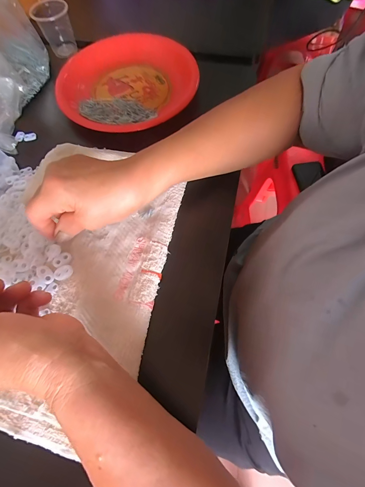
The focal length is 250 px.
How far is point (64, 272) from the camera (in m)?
0.29
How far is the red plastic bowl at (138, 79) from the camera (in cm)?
39.7
